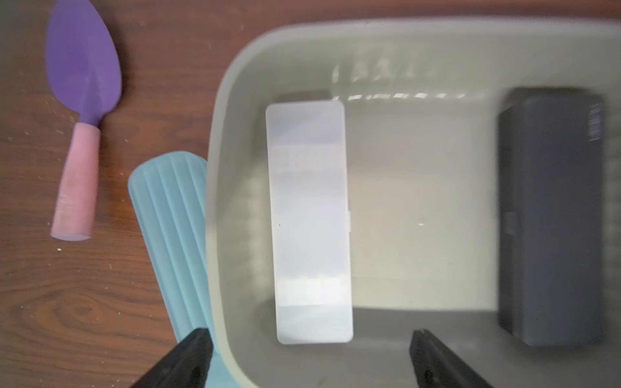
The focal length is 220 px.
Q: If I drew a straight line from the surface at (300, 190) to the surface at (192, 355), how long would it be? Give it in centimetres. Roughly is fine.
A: Approx. 13 cm
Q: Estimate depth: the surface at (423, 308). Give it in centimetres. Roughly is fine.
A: Approx. 21 cm
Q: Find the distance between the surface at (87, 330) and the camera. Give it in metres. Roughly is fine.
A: Approx. 0.23 m
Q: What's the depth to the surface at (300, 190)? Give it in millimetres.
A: Approx. 186 mm
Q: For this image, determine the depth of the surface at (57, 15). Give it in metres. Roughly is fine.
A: Approx. 0.21 m
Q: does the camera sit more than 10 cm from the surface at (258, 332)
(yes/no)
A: Yes
